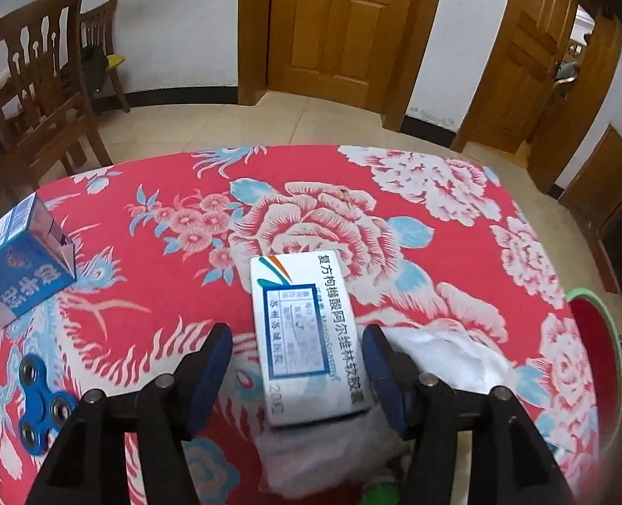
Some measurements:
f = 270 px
Along the viewing direction, how far away is the red floral tablecloth at <200, 190>?
Options: 39.3 centimeters | 19.5 centimeters
19.5 centimeters

Looking at this photo, what's the depth of the white medicine box at <304, 337>?
Options: 23.1 centimeters | 12.7 centimeters
12.7 centimeters

How far away from the viewer does point <143, 100> sit?
Options: 273.0 centimeters | 136.8 centimeters | 34.3 centimeters | 68.5 centimeters
136.8 centimeters

From this vantage point, how far off is point <468, 201>?
Options: 5.4 centimeters | 14.3 centimeters | 8.8 centimeters | 23.3 centimeters
23.3 centimeters

Point <298, 119> is how far from the camera?
Options: 217.8 centimeters | 135.8 centimeters | 349.1 centimeters
135.8 centimeters

